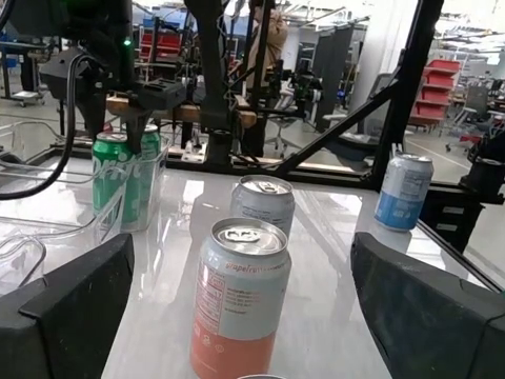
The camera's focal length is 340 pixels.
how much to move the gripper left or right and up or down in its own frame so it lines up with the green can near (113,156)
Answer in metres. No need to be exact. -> Aligning the claw with the green can near (113,156) in the gripper's frame takes 0.14 metres left and 0.05 metres down.
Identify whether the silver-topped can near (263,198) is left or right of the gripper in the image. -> For the silver-topped can near (263,198), it's right.
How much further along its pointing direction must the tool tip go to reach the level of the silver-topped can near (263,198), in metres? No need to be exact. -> Still 0.20 metres.
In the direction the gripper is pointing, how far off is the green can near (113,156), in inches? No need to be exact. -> Looks like 13 inches.
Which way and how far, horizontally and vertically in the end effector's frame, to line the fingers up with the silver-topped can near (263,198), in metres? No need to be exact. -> The gripper should go 0.04 metres right and 0.06 metres down.
